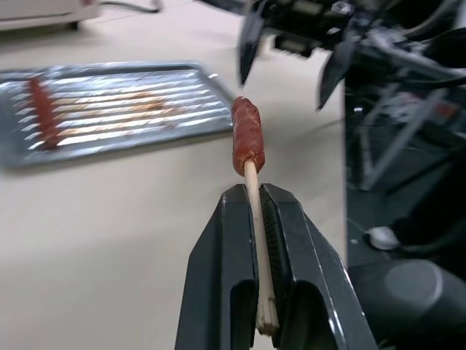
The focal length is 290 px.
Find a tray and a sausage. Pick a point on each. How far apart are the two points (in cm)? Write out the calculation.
Tray: pixel (112, 106), depth ~ 27.1 cm
Sausage: pixel (248, 140), depth ~ 12.5 cm
Difference across the image ~ 13.1 cm
Depth difference = 27.1 - 12.5 = 14.6 cm
Straight-line distance = sqrt(difference across the image**2 + depth difference**2) = sqrt(13.1**2 + 14.6**2) = 19.6 cm
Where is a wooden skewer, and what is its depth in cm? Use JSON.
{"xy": [266, 320], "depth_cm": 6.3}
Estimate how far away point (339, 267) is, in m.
0.063
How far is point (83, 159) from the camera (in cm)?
21.2
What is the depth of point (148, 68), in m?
0.340
